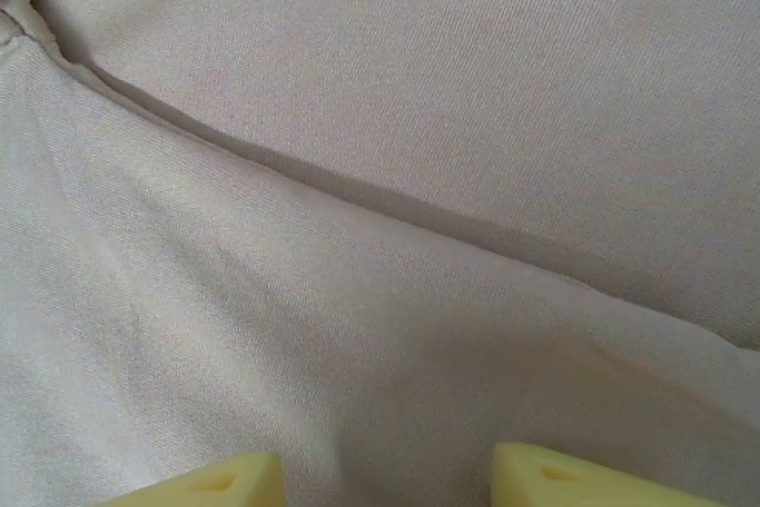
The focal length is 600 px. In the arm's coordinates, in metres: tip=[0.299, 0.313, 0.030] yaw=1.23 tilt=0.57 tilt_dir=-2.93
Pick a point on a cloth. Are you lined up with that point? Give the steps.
Cloth: at (383, 177)
Spot straight below the gripper: (401, 458)
Error right in the image ≈ -0.003 m
Error up in the image ≈ 0.048 m
Image right, in the arm's axes = (cos(yaw), sin(yaw)) = (cos(1.23), sin(1.23)) = (0.334, 0.942)
Image up, in the arm's axes = (-sin(yaw), cos(yaw)) = (-0.942, 0.334)
Move = error right × image right + error up × image up = -0.003 × (0.334, 0.942) + 0.048 × (-0.942, 0.334) = (-0.046, 0.013) m
New position = tip + move = (0.299, 0.313) + (-0.046, 0.013) = (0.253, 0.326) m
Distance to move = √((-0.046)² + 0.013²) = 0.048 m
Lined up (within 0.02 m)? 0.048 ≥ 0.02, so no
